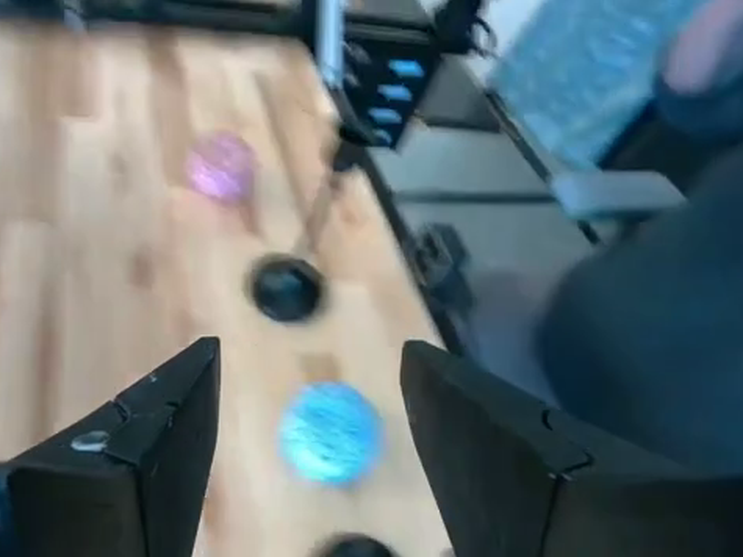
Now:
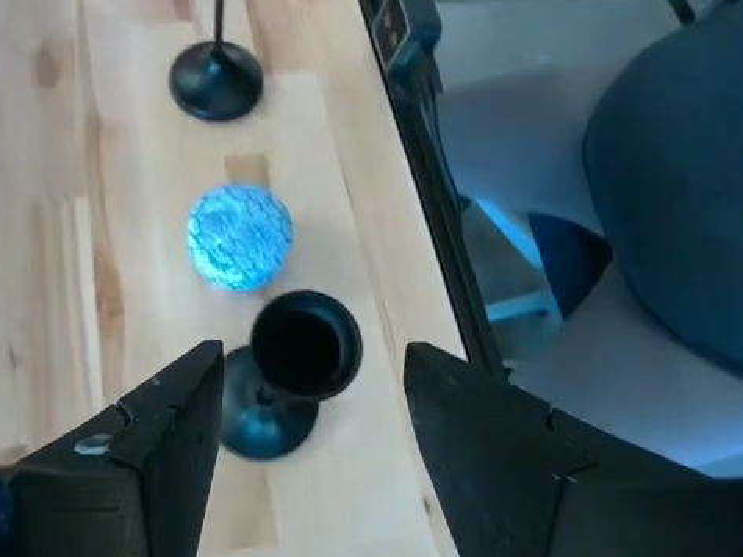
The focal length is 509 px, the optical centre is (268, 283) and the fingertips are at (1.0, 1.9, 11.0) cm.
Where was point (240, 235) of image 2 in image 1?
[340, 430]
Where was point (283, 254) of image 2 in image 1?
[374, 447]
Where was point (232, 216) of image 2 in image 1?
[331, 413]
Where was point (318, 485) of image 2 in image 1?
out of view
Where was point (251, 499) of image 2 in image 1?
out of view
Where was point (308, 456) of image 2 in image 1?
out of view
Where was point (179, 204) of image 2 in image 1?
[264, 397]
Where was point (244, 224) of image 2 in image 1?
[343, 420]
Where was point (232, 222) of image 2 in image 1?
[332, 418]
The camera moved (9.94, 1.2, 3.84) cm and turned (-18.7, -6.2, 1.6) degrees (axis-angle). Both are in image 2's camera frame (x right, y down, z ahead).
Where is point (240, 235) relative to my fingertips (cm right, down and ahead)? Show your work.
Match in image 1: (340, 430)
Lens distortion: small
With the camera's turn undone = (340, 430) rotated by (18.7, 6.2, -1.6) degrees = (396, 258)
Parallax in x = 396 - 240 = 156 px
Pixels from centre = 396 - 268 = 128 px
Depth = (focal length × move right - pixels from centre × move ahead) / parallax = (509 × 9.94 - 128 × 3.84) / 156 = (5059.46 - 491.52) / 156 = 4567.94 / 156 = 29.3 cm
Right of the camera = (x - centre x) × depth / focal length = (240 - 268) × 29.3 / 509 = -1.6 cm
Down from the camera = (y - centre y) × depth / focal length = (235 - 283) × 29.3 / 509 = -2.8 cm
Offset = (right, down, depth) - fingertips = (-1.6, -2.8, 29.3) - (1.0, 1.9, 11.0) = (-2.6, -4.7, 18.3) cm
Is that point where the fingertips would close? no
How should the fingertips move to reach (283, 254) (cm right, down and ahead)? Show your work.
Match in image 1: (374, 447)
Lens distortion: small
With the camera's turn undone = (374, 447) rotated by (18.7, 6.2, -1.6) degrees = (429, 274)
Parallax in x = 429 - 283 = 146 px
Pixels from centre = 429 - 268 = 161 px
Depth = (focal length × move right - pixels from centre × move ahead) / parallax = (509 × 9.94 - 161 × 3.84) / 146 = (5059.46 - 618.24) / 146 = 4441.22 / 146 = 30.4 cm
Right of the camera = (x - centre x) × depth / focal length = (283 - 268) × 30.4 / 509 = 0.9 cm
Down from the camera = (y - centre y) × depth / focal length = (254 - 283) × 30.4 / 509 = -1.7 cm
Offset = (right, down, depth) - fingertips = (0.9, -1.7, 30.4) - (1.0, 1.9, 11.0) = (-0.1, -3.6, 19.4) cm
Is that point where the fingertips would close? no
